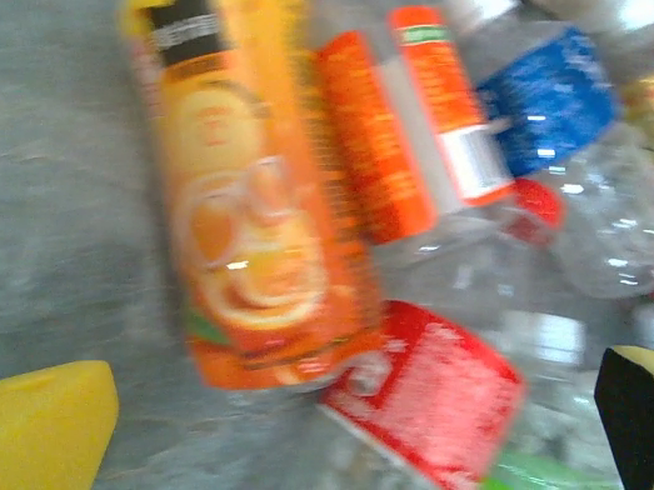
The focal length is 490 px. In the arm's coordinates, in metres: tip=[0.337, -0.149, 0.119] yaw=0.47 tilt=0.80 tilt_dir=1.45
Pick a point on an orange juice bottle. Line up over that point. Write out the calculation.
Orange juice bottle: at (248, 241)
Going straight down, the gripper lands at: (272, 348)
Error right in the image ~ -0.007 m
Error up in the image ~ 0.028 m
Image right, in the arm's axes = (cos(yaw), sin(yaw)) = (cos(0.47), sin(0.47)) = (0.892, 0.453)
Image up, in the arm's axes = (-sin(yaw), cos(yaw)) = (-0.453, 0.892)
Move = error right * image right + error up * image up = -0.007 * (0.892, 0.453) + 0.028 * (-0.453, 0.892) = (-0.019, 0.022) m
New position = tip + move = (0.337, -0.149) + (-0.019, 0.022) = (0.318, -0.127) m
Length of the move = sqrt((-0.019)**2 + 0.022**2) = 0.029 m
Already lined up (within 0.02 m)? 0.029 >= 0.02, so no
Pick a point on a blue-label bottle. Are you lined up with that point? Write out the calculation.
Blue-label bottle: at (542, 95)
Going straight down, the gripper lands at: (272, 348)
Error right in the image ~ 0.115 m
Error up in the image ~ 0.092 m
Image right, in the arm's axes = (cos(yaw), sin(yaw)) = (cos(0.47), sin(0.47)) = (0.892, 0.453)
Image up, in the arm's axes = (-sin(yaw), cos(yaw)) = (-0.453, 0.892)
Move = error right * image right + error up * image up = 0.115 * (0.892, 0.453) + 0.092 * (-0.453, 0.892) = (0.061, 0.134) m
New position = tip + move = (0.337, -0.149) + (0.061, 0.134) = (0.398, -0.015) m
Length of the move = sqrt(0.061**2 + 0.134**2) = 0.147 m
Lined up (within 0.02 m)? 0.147 >= 0.02, so no
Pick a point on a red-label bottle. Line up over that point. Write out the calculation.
Red-label bottle: at (434, 404)
Going straight down, the gripper lands at: (272, 348)
Error right in the image ~ 0.054 m
Error up in the image ~ -0.021 m
Image right, in the arm's axes = (cos(yaw), sin(yaw)) = (cos(0.47), sin(0.47)) = (0.892, 0.453)
Image up, in the arm's axes = (-sin(yaw), cos(yaw)) = (-0.453, 0.892)
Move = error right * image right + error up * image up = 0.054 * (0.892, 0.453) + (-0.021) * (-0.453, 0.892) = (0.058, 0.006) m
New position = tip + move = (0.337, -0.149) + (0.058, 0.006) = (0.395, -0.143) m
Length of the move = sqrt(0.058**2 + 0.006**2) = 0.058 m
Already lined up (within 0.02 m)? 0.058 >= 0.02, so no
